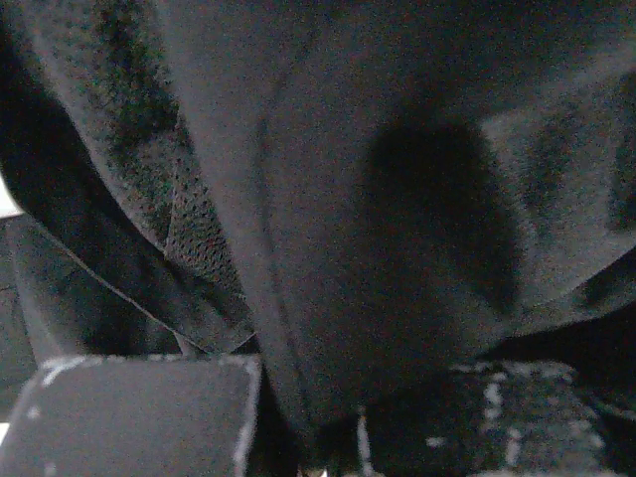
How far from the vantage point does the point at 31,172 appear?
0.565 ft

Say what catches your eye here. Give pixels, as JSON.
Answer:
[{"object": "black garment", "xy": [378, 219]}]
